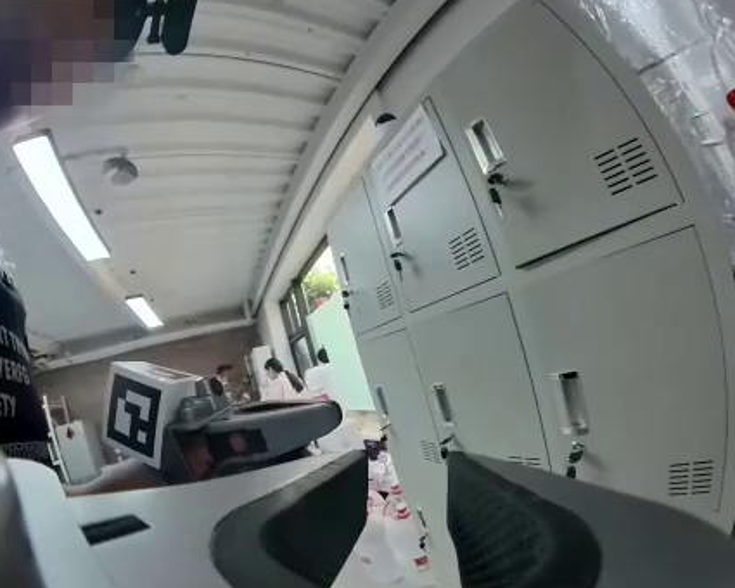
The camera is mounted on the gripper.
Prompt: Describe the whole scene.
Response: The view is tilted and looks past dark gripper jaws at a row of grey metal lockers with keys in their locks. On the left are a person in a dark shirt with white lettering and a device carrying a square black-and-white marker, under a white ridged ceiling with strip lights. Farther back are a window and people, with white bottles with red parts lower down.

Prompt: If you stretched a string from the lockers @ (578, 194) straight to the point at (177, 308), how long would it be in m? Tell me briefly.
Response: About 5.14 m apart.

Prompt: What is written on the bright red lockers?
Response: The lockers are light grey, not red.

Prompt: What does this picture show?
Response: A wide-angle gripper view of a room with grey metal lockers on the right, a second gripper-like device with a black-and-white marker, and people in the background.

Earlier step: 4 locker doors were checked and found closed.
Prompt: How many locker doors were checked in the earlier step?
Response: 4 locker doors

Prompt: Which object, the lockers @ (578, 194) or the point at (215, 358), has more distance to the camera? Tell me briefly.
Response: It's the point at (215, 358).

